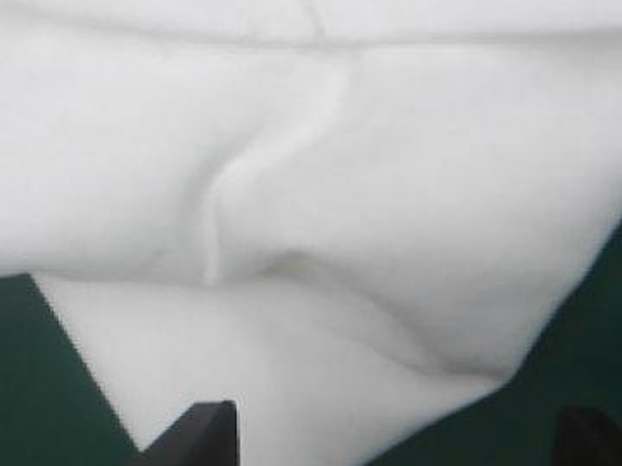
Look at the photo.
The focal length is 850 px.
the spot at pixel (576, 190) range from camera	0.14m
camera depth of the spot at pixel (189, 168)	0.17m
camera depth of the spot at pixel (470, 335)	0.16m
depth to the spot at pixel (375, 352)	0.17m
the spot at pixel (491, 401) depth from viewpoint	0.16m
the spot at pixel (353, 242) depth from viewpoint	0.16m
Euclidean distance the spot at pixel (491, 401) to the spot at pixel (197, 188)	0.07m
